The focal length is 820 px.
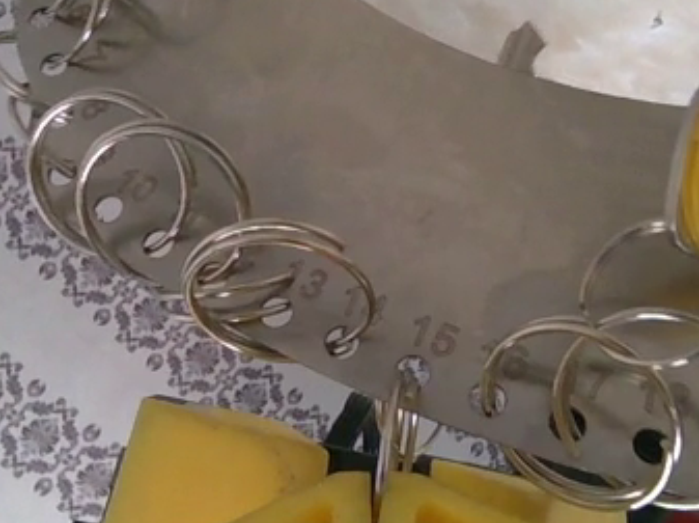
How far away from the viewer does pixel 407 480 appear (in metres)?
0.09

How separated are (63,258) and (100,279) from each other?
0.116 ft

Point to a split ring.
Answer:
(401,416)

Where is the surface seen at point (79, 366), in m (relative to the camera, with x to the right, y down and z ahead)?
(-0.229, 0.088, 0.706)

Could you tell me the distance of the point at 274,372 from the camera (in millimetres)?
755

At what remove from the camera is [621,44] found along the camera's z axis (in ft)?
1.01

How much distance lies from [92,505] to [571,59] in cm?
56.9

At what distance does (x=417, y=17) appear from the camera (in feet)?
1.32

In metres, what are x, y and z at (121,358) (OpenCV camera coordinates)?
(-0.197, 0.082, 0.716)

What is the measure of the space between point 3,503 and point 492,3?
1.902 ft

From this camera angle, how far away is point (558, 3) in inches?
12.30

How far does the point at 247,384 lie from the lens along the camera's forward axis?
0.75 m

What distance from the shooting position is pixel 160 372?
0.73 meters

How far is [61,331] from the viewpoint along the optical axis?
70.1 cm
